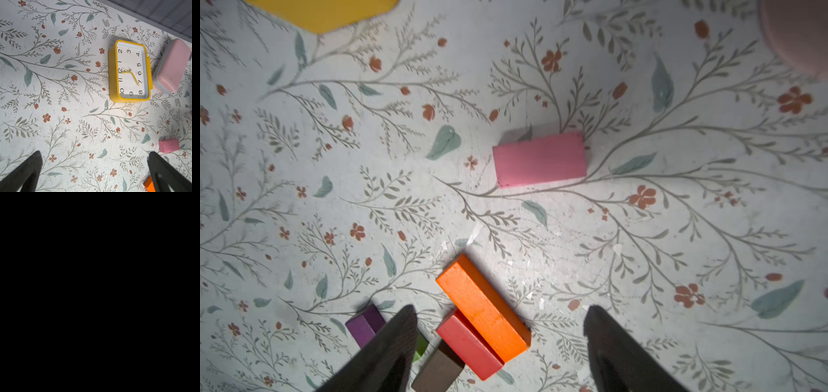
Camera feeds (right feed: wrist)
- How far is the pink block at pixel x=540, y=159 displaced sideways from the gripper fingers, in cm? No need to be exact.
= 2 right
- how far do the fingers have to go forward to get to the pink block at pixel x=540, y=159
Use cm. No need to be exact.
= 8
